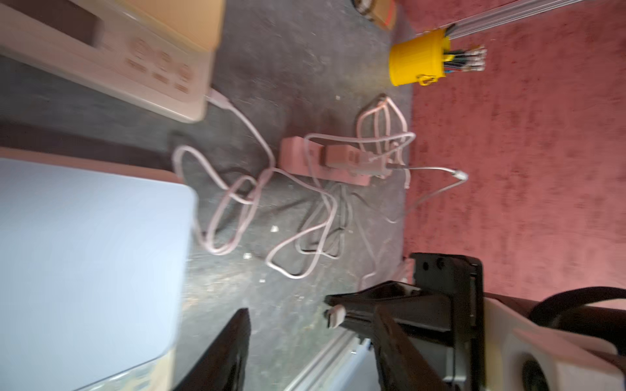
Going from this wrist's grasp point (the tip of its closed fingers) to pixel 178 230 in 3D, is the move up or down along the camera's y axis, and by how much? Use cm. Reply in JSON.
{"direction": "up", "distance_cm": 2.4}

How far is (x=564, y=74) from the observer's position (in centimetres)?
56.8

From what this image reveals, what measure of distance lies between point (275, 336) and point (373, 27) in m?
0.569

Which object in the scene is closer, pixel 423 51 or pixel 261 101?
pixel 261 101

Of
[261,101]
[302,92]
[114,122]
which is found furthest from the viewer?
[302,92]

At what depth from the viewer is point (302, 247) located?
340 mm

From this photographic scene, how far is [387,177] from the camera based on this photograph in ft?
1.998

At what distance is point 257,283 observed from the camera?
0.277 meters

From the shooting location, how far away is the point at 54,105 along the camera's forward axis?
138mm

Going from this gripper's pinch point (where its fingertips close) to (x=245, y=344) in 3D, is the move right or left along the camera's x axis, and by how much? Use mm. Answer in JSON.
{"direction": "left", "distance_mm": 27}

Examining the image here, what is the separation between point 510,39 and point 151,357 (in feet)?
3.231

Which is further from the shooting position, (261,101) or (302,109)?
(302,109)

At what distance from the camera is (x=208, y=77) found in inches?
7.53

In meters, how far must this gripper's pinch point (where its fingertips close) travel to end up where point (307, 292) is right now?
0.286

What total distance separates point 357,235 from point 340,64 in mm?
322

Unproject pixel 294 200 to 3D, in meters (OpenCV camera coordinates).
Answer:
(-0.023, 0.009, 0.318)

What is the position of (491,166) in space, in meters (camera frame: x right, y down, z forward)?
(0.554, -0.078, 0.672)

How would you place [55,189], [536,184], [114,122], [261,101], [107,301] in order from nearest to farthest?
1. [55,189]
2. [107,301]
3. [114,122]
4. [261,101]
5. [536,184]

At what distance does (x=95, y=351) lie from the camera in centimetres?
13.7

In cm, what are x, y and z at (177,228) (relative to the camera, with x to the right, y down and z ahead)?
(-10.2, 2.5, 16.8)

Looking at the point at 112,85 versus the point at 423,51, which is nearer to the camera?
the point at 112,85

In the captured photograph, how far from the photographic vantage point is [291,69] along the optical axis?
29.3 centimetres

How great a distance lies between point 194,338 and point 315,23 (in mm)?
403

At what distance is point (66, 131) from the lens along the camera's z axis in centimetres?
14.2

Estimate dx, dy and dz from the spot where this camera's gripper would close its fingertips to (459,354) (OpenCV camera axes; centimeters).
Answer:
(9.6, 4.6, 4.6)

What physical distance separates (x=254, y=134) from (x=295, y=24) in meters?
0.156

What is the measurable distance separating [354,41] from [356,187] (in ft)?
0.856
